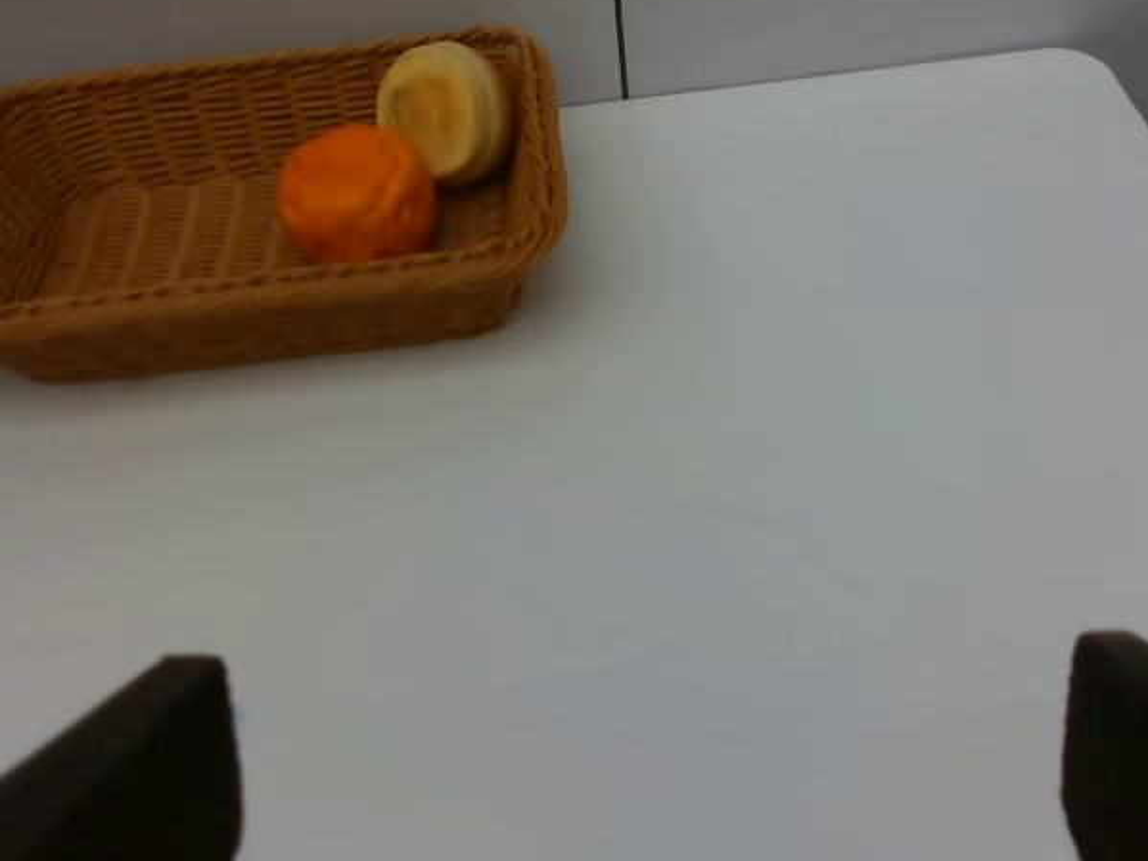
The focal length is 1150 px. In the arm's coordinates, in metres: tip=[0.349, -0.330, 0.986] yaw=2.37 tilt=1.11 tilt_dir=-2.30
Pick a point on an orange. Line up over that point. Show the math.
Orange: pixel (355, 194)
Going straight down, the gripper lands: below the image
Gap right in the image ≈ -0.138 m
Gap up in the image ≈ 0.365 m
Image right, in the arm's axes = (cos(yaw), sin(yaw)) = (cos(2.37), sin(2.37)) = (-0.717, 0.697)
Image up, in the arm's axes = (-sin(yaw), cos(yaw)) = (-0.697, -0.717)
Move = gap right * image right + gap up * image up = -0.138 * (-0.717, 0.697) + 0.365 * (-0.697, -0.717) = (-0.155, -0.358) m
Target = tip + move = (0.349, -0.330) + (-0.155, -0.358) = (0.194, -0.688) m
Length of the move = sqrt((-0.155)^2 + (-0.358)^2) = 0.390 m
Lined up already (within 0.02 m)? 0.390 >= 0.02, so no
